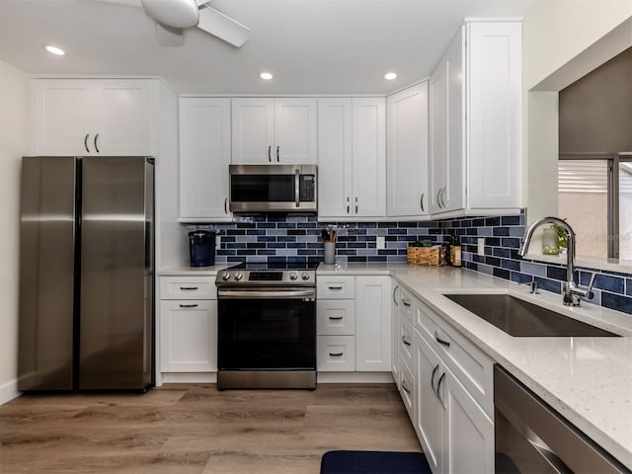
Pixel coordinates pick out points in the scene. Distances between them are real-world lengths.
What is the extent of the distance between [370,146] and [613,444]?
260cm

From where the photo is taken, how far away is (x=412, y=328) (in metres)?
1.85

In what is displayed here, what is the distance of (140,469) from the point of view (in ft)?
5.38

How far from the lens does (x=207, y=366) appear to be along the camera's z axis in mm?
2525

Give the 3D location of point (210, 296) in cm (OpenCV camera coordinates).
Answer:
(-82, 46, 252)

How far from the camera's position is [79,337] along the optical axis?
7.66 ft

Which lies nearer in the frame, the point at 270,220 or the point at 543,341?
the point at 543,341

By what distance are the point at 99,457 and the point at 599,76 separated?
394 cm

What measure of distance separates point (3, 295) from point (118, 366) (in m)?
0.94

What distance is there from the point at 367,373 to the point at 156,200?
2.13m

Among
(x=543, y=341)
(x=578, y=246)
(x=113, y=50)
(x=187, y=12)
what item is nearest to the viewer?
(x=543, y=341)

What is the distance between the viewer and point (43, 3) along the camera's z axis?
1.69 meters

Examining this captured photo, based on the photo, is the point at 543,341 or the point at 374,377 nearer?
the point at 543,341

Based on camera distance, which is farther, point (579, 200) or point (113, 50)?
point (579, 200)

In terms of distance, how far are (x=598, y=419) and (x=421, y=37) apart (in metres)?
2.10

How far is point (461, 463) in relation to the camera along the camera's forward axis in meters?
1.11

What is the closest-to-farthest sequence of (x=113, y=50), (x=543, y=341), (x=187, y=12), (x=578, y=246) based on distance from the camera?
1. (x=543, y=341)
2. (x=187, y=12)
3. (x=113, y=50)
4. (x=578, y=246)

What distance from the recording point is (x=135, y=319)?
234 centimetres

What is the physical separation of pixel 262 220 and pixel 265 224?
1.9 inches

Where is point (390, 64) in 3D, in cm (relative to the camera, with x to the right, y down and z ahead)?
(53, -122, 230)

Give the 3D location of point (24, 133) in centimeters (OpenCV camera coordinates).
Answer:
(-219, -77, 243)

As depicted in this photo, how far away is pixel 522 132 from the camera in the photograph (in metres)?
1.82

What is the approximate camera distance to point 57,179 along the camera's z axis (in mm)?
2338
